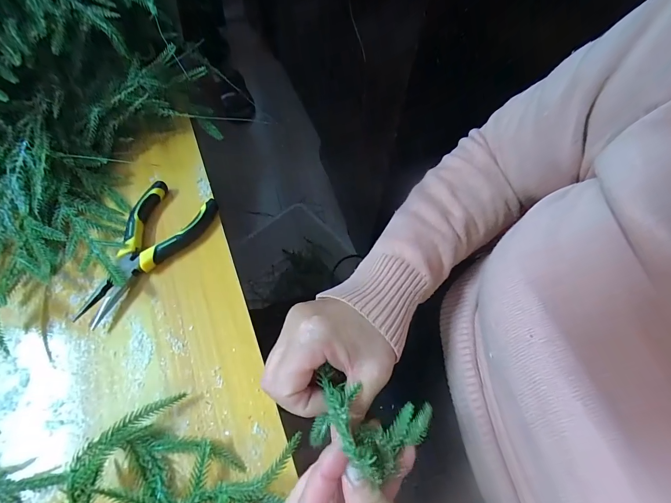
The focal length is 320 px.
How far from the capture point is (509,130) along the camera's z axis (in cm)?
27.6

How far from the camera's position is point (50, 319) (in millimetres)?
292

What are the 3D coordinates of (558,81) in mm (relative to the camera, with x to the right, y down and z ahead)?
(161, -122, 232)

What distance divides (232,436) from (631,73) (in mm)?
361

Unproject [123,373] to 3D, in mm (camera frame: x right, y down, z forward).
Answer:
(-177, 102, 270)

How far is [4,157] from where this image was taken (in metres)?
0.317

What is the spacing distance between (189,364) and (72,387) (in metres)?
0.092

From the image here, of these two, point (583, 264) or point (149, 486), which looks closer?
point (583, 264)

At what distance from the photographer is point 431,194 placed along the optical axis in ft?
0.987

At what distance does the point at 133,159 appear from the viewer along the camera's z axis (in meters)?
0.386

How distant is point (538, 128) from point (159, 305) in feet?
1.159

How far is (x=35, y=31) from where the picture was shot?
308 millimetres

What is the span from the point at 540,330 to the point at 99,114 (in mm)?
457

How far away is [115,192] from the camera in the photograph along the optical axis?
35.6 centimetres

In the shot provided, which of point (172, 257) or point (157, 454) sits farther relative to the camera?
point (172, 257)

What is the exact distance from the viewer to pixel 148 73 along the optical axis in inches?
14.48

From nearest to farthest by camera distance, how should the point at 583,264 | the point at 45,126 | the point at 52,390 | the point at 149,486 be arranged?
the point at 583,264, the point at 149,486, the point at 52,390, the point at 45,126

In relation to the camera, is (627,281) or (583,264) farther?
(583,264)

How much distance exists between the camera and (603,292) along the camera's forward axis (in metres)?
0.163

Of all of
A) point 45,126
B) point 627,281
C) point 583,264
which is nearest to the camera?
point 627,281

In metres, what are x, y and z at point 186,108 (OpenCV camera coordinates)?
(-0.193, -0.186, 0.420)

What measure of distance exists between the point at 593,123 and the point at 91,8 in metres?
0.459

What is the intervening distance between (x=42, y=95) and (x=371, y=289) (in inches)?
15.05
